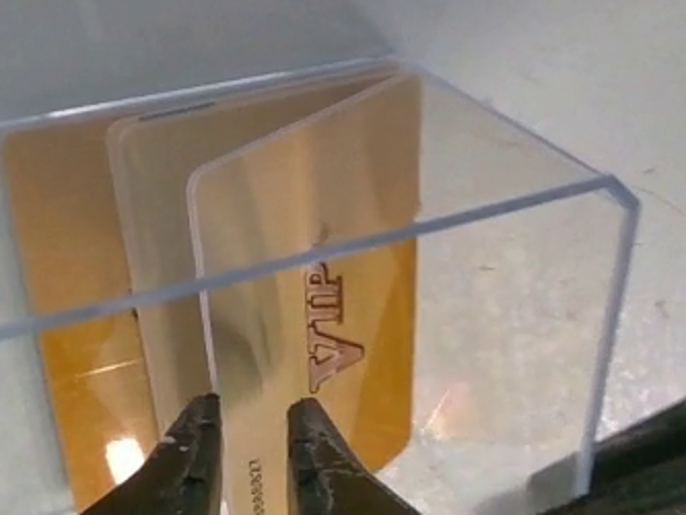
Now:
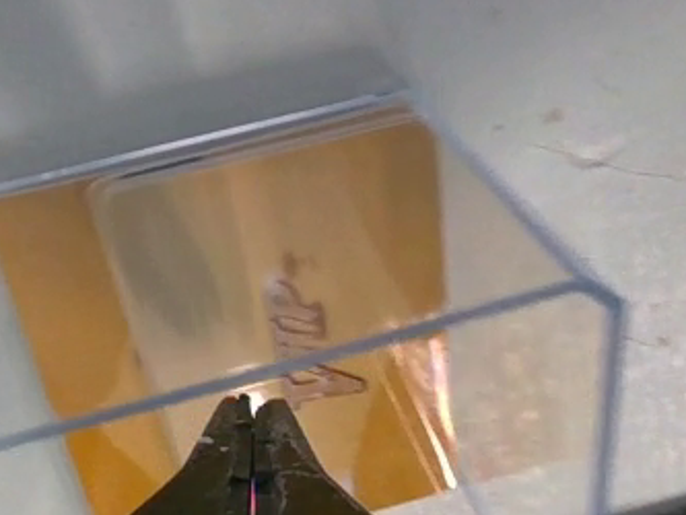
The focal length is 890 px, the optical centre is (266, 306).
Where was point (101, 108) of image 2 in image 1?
[113, 53]
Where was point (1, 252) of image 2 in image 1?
[6, 188]
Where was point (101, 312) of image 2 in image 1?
[96, 252]
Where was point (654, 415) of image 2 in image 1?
[567, 377]
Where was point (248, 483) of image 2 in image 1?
on the gripper
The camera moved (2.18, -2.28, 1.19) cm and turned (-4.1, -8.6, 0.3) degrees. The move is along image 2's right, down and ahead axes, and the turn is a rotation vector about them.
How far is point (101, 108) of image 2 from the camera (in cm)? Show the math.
Match in image 1: (113, 53)
Lens distortion: small
Corrected for the turn = (113, 53) rotated by (4.1, 8.6, -0.3) degrees = (245, -13)
Parallax in x = 245 - 101 = 144 px
Pixels from centre = 245 - 266 = -21 px
Depth = (focal length × move right - pixels from centre × move ahead) / parallax = (890 × 2.18 - (-21) × 1.19) / 144 = (1940.2 - (-24.99)) / 144 = 1965.19 / 144 = 13.6 cm
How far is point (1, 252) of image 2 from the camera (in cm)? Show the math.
Match in image 1: (6, 188)
Lens distortion: small
Corrected for the turn = (6, 188) rotated by (4.1, 8.6, -0.3) degrees = (143, 128)
Parallax in x = 143 - 1 = 142 px
Pixels from centre = 143 - 266 = -123 px
Depth = (focal length × move right - pixels from centre × move ahead) / parallax = (890 × 2.18 - (-123) × 1.19) / 142 = (1940.2 - (-146.37)) / 142 = 2086.57 / 142 = 14.7 cm
